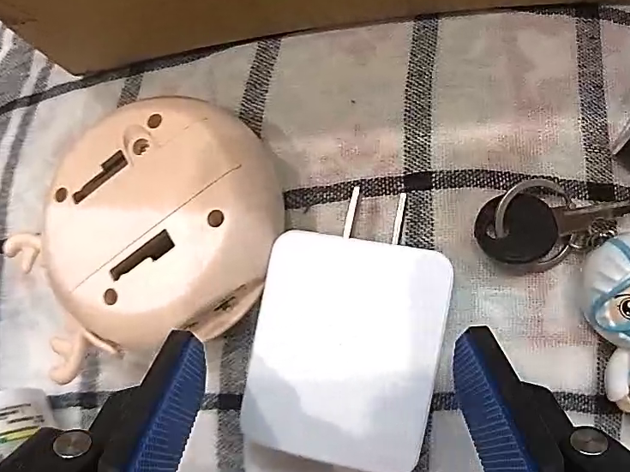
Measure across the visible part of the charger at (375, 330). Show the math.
Actual span: about 4.3 cm
Edge pixels: (261, 308), (442, 344)
Span in pixels = sqrt((442 - 261)^2 + (344 - 308)^2) = 185 px
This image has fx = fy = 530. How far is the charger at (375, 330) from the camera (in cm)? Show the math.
Distance from the camera = focal length * actual span / span in pixels = 530 * 4.3 / 185 = 12.3 cm
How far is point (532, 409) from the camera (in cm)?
7.4
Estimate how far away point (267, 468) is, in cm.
13.7
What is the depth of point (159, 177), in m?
0.128
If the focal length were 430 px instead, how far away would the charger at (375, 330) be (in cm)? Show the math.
Distance from the camera = focal length * actual span / span in pixels = 430 * 4.3 / 185 = 10.0 cm
